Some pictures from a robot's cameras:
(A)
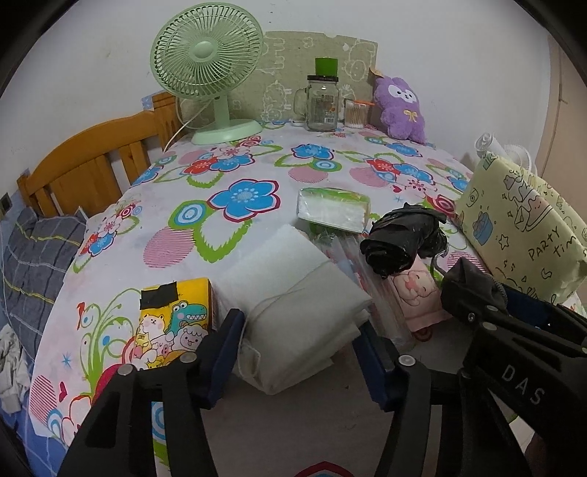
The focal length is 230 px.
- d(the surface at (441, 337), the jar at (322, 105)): 490 millimetres
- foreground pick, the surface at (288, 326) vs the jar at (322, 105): The surface at (288, 326)
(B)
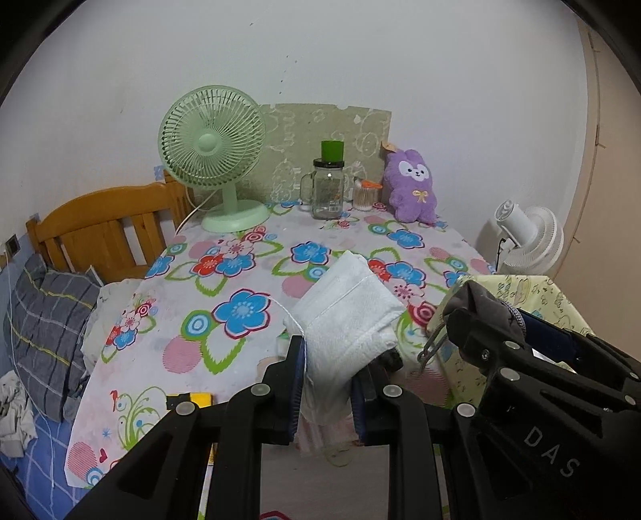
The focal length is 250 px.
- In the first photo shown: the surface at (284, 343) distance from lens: 97 millimetres
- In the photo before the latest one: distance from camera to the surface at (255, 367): 99 millimetres
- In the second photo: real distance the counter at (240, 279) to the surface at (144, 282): 189 millimetres
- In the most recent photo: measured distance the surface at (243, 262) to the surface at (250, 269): 25 millimetres
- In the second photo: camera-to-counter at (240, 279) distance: 380 millimetres
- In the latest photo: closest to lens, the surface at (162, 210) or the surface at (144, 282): The surface at (144, 282)
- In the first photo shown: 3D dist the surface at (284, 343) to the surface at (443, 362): 108 millimetres
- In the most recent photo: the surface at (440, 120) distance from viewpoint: 558 millimetres
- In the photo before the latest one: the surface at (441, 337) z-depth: 127 millimetres
